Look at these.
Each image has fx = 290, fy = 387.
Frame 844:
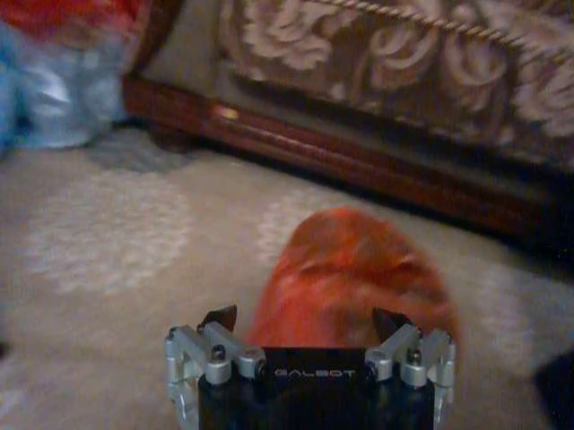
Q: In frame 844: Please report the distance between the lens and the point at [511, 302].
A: 80.3 cm.
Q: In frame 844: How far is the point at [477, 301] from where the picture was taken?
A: 78.1 cm.
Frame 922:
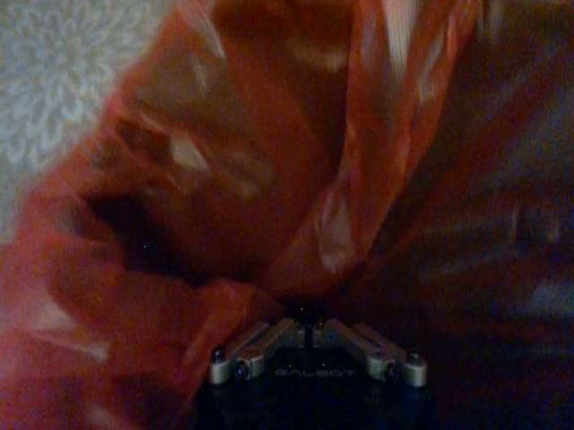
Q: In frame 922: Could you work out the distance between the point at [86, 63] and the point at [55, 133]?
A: 11.5 cm.
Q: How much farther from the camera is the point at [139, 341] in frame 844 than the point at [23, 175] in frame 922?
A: 13.2 cm.
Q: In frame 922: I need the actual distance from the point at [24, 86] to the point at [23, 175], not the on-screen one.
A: 13.6 cm.
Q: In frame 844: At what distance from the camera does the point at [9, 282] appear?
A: 53.6 cm.
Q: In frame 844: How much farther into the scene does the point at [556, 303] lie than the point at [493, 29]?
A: 21.4 cm.
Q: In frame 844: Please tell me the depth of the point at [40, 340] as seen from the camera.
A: 48.6 cm.
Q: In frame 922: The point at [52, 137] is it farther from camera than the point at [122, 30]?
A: No.
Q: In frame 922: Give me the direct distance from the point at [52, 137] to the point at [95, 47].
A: 15.1 cm.
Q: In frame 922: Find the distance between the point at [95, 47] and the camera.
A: 49.4 cm.
